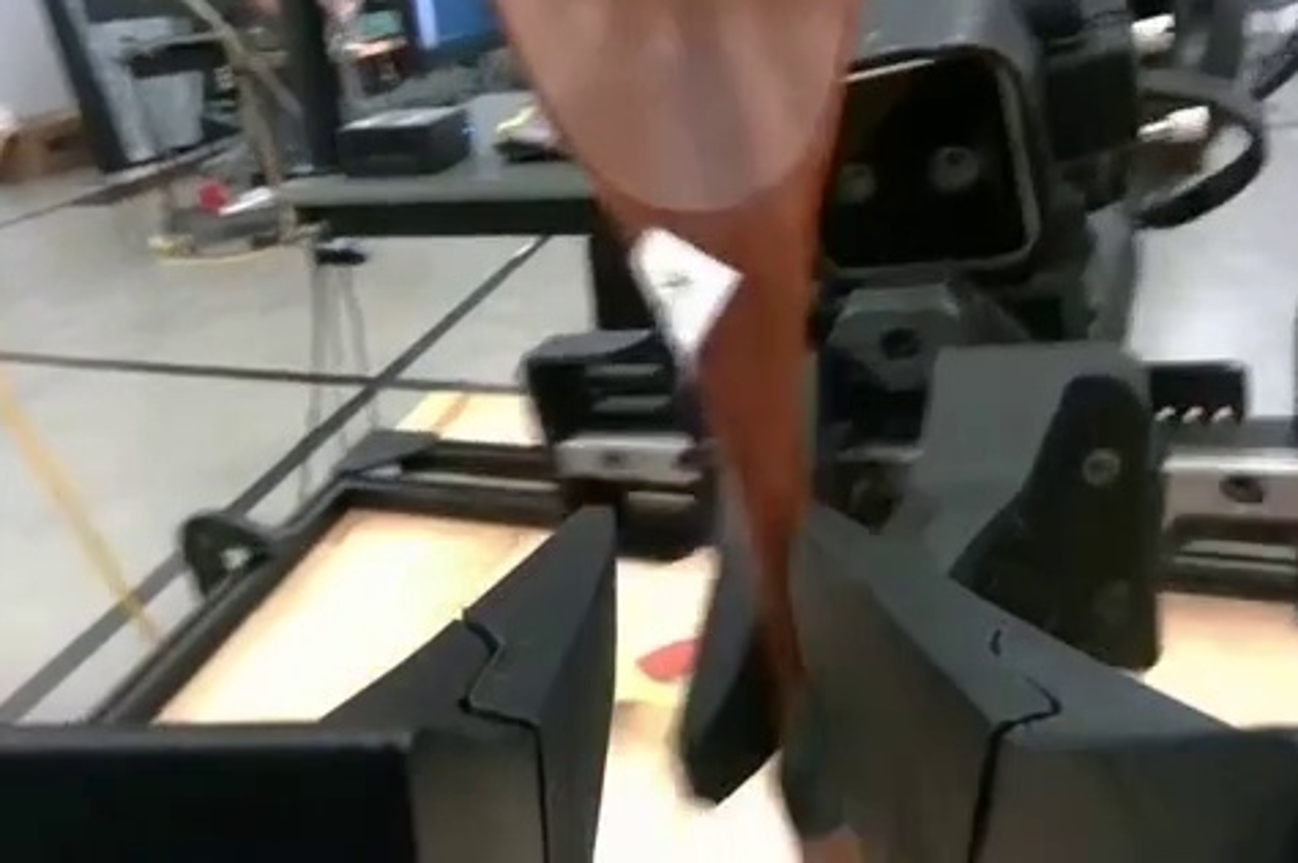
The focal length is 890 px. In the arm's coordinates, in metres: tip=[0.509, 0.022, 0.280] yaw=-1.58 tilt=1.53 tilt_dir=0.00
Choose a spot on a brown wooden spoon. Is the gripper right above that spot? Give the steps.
Brown wooden spoon: pixel (695, 69)
Going straight down, the gripper lands at: (695, 535)
Offset right in the picture ≈ 0.003 m
Offset up in the picture ≈ 0.010 m
Picture right, in the arm's axes = (cos(yaw), sin(yaw)) = (cos(-1.58), sin(-1.58)) = (-0.009, -1.000)
Picture up, in the arm's axes = (-sin(yaw), cos(yaw)) = (1.000, -0.009)
Move = offset right × picture right + offset up × picture up = 0.003 × (-0.009, -1.000) + 0.010 × (1.000, -0.009) = (0.010, -0.003) m
Target = tip + move = (0.509, 0.022) + (0.010, -0.003) = (0.519, 0.019) m
Length of the move = √(0.010² + (-0.003)²) = 0.010 m
Lined up (within 0.02 m)? 0.010 < 0.02, so yes
